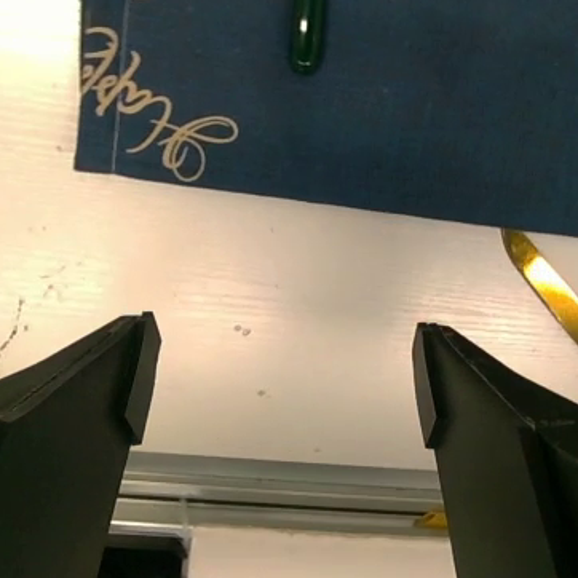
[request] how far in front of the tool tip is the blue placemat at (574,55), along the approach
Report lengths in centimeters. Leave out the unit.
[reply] 19.0
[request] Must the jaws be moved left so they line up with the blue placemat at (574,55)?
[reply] no
